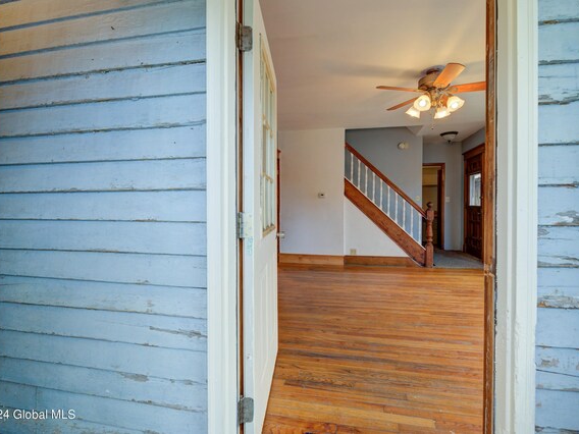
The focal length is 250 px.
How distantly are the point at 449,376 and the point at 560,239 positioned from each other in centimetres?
132

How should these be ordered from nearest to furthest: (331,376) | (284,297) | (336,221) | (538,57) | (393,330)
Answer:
1. (538,57)
2. (331,376)
3. (393,330)
4. (284,297)
5. (336,221)

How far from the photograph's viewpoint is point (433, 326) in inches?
91.0

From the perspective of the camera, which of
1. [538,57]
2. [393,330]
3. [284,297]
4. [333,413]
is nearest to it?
[538,57]

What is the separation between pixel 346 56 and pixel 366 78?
540 millimetres

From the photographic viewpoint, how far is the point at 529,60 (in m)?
0.76

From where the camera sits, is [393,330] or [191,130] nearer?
[191,130]

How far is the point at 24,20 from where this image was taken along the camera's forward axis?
1157mm

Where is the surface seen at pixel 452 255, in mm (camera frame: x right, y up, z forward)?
(3550, -831, 5362)

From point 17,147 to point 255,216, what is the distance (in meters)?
1.11

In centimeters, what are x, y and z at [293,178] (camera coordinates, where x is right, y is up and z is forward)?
(8, 75, 490)

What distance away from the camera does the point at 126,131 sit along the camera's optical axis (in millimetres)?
1064

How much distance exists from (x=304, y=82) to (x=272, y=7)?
1.15 meters

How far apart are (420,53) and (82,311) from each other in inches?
123

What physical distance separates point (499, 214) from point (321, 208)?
4.00m

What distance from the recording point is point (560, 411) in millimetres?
805

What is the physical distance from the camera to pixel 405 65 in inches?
100

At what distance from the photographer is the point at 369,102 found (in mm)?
3523

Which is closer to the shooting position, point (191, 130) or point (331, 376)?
point (191, 130)

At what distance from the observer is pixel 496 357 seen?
0.85 meters

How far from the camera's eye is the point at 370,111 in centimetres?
389

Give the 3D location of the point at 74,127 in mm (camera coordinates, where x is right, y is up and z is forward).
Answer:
(-915, 382, 1113)

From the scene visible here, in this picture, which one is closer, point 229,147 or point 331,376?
point 229,147
